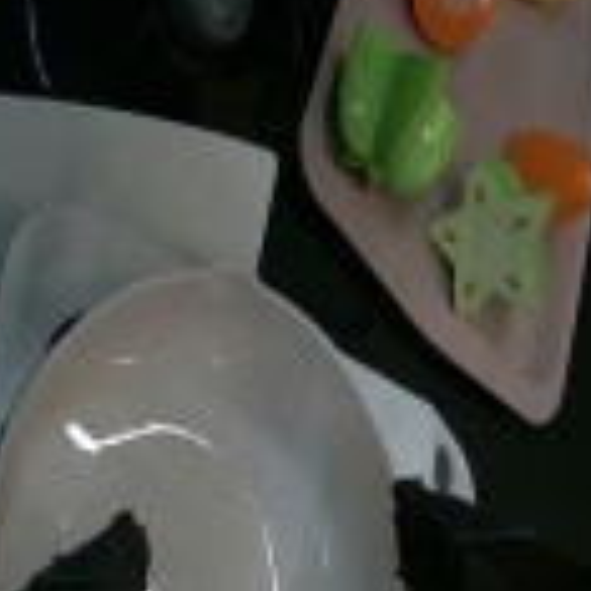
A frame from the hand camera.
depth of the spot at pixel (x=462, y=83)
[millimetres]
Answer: 368 millimetres
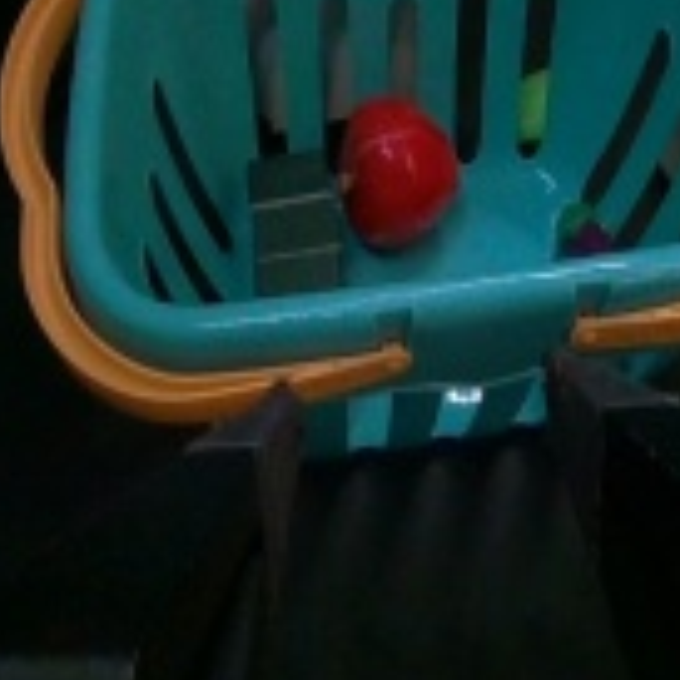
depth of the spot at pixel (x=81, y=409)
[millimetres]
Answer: 352 millimetres
